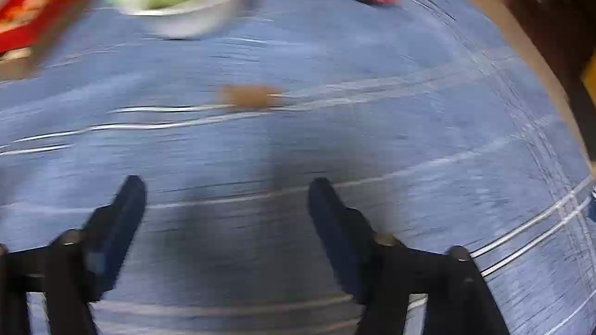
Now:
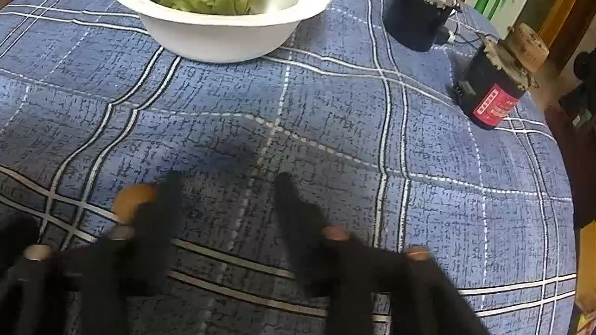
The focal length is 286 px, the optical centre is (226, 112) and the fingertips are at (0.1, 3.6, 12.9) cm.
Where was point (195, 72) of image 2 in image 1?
[195, 43]
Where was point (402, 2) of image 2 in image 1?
out of view
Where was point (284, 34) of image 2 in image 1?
[238, 6]
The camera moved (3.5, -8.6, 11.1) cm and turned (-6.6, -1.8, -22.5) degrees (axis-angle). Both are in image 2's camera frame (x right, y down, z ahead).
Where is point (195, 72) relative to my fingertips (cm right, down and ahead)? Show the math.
Match in image 1: (195, 43)
Lens distortion: small
Without the rotation = (195, 43) rotated by (6.6, 1.8, 22.5) degrees = (239, 3)
Parallax in y = 3 - 72 = -69 px
Pixels from centre = 3 - 112 = -109 px
Depth = (focal length · move down - pixels from centre · move ahead) / parallax = (286 · (-8.6) - (-109) · 11.1) / (-69) = (-2459.6 - (-1209.9)) / (-69) = -1249.7 / (-69) = 18.1 cm
Right of the camera = (x - centre x) · depth / focal length = (195 - 226) · 18.1 / 286 = -2.0 cm
Down from the camera = (y - centre y) · depth / focal length = (72 - 112) · 18.1 / 286 = -2.5 cm
From the fingertips = (right, down, depth) - fingertips = (-2.0, -2.5, 18.1) - (0.1, 3.6, 12.9) = (-2.1, -6.1, 5.2) cm
Would closing now pinch that exact spot? no
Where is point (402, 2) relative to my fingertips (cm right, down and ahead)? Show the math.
Match in image 1: out of view, so can't triangulate
Depth by eye ≈ 20.1 cm
Right of the camera ≈ 15.5 cm
Down from the camera ≈ -9.7 cm
From the fingertips = (right, down, depth) - fingertips = (15.5, -9.7, 20.1) - (0.1, 3.6, 12.9) = (15.4, -13.3, 7.2) cm
Would closing now pinch that exact spot? no
